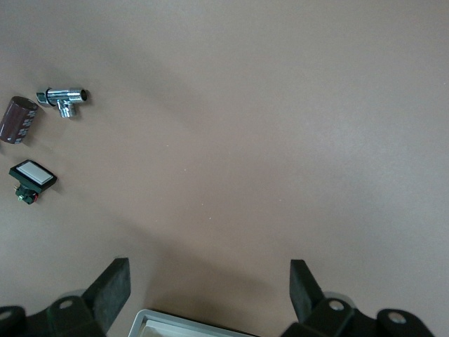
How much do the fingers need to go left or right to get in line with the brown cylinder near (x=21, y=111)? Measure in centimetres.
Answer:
From here, 26.2 centimetres left.
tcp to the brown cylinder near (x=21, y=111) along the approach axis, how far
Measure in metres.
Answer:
Looks like 0.204 metres.
